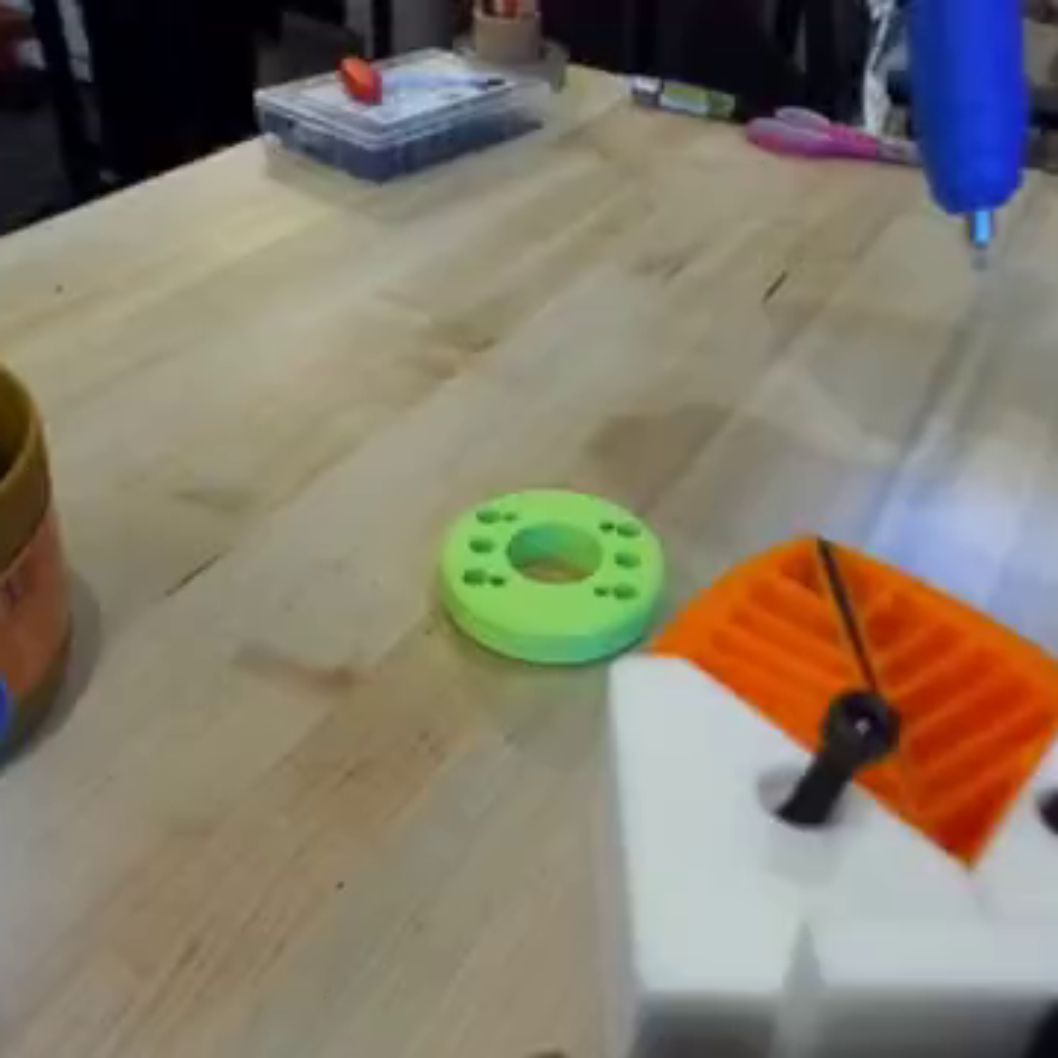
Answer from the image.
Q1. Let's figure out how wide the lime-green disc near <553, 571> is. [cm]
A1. I'd put it at 8.4 cm.

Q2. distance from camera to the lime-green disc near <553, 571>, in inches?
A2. It's about 17.2 in away.

